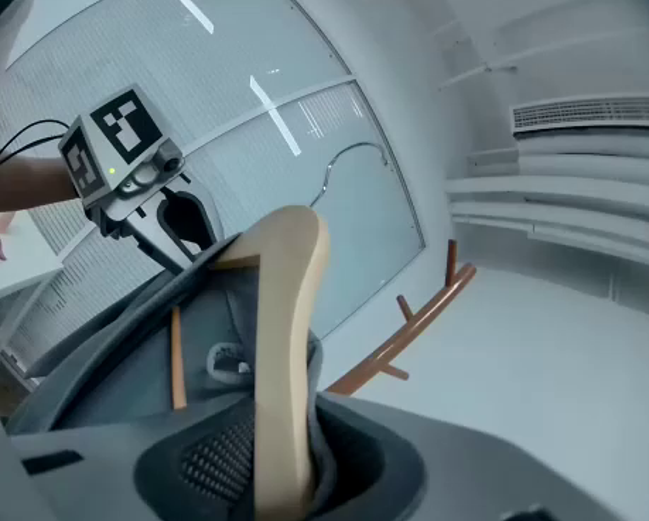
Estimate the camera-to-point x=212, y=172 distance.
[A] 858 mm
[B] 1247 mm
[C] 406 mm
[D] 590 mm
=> D
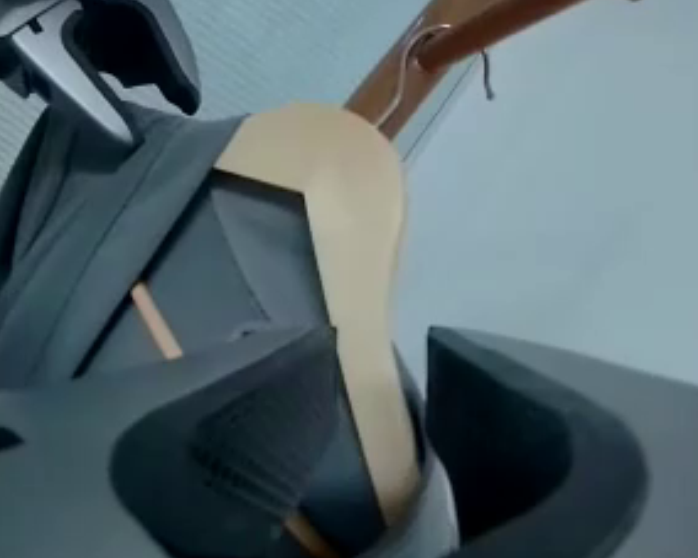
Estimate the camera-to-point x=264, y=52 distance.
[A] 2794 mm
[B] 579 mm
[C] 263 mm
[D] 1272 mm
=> B
